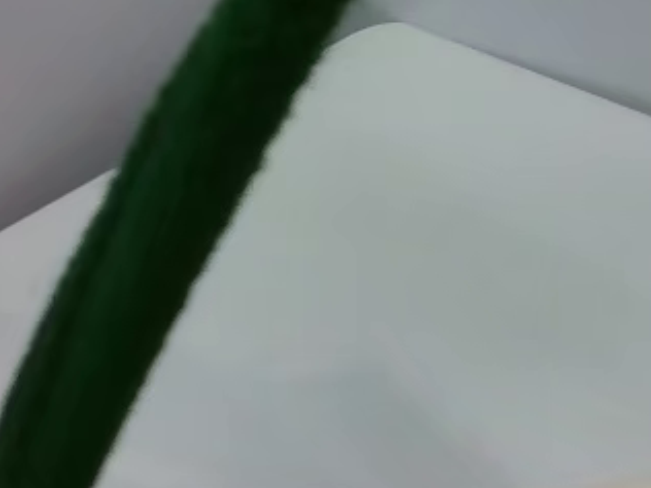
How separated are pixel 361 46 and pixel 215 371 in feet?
0.973

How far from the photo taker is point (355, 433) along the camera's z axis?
18.13 inches

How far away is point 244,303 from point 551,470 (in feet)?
0.580

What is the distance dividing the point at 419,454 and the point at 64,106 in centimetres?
37.0

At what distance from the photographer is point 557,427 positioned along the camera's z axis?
1.426 ft

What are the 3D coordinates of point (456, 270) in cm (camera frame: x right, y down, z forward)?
(5.4, 1.1, 52.3)

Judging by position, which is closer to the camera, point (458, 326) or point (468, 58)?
point (458, 326)

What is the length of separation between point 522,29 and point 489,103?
0.183 feet

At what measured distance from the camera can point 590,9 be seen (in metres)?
0.606

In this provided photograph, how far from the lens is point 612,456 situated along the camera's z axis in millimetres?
417

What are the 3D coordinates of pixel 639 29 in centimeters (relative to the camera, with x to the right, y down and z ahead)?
(14.4, -9.9, 58.3)

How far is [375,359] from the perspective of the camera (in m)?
0.491

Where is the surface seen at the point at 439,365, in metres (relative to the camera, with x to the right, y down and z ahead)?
(0.043, 0.046, 0.477)

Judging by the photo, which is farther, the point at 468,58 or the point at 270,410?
the point at 468,58

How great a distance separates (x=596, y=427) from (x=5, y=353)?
27.6 cm

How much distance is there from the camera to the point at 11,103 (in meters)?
0.699

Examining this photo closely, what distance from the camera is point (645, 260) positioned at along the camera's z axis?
49.9 centimetres

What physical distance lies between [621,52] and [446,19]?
0.142 metres

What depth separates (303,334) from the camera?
20.35 inches

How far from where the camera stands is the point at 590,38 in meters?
0.620
